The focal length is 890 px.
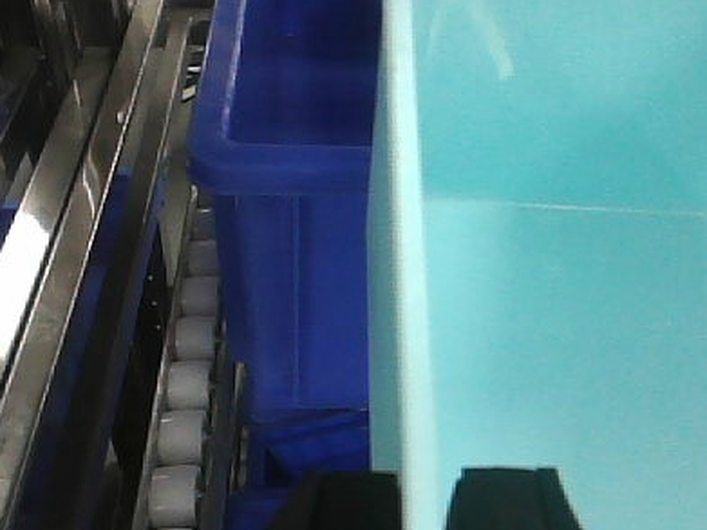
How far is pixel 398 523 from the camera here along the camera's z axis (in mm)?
99

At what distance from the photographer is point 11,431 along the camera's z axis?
1.465 feet

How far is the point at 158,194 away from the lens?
68.0 cm

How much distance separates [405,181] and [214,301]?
0.434m

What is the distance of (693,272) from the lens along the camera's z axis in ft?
0.777

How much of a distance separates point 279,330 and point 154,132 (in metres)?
0.344

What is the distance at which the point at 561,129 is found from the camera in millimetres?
226

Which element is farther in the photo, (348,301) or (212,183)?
(348,301)

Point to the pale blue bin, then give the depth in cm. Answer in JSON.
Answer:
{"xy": [704, 331], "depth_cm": 22.8}

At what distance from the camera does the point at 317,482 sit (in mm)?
107

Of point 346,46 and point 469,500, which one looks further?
point 346,46

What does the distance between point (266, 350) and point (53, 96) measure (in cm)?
40.6

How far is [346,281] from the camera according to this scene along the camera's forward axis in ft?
1.387

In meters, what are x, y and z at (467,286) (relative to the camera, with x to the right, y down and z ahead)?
(0.030, 0.006, 0.237)

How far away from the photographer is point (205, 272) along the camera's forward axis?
0.599m

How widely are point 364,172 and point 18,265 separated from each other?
28.3cm

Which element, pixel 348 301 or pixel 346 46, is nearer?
pixel 348 301

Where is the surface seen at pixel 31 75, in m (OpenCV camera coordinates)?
(-0.266, -0.158, 0.763)
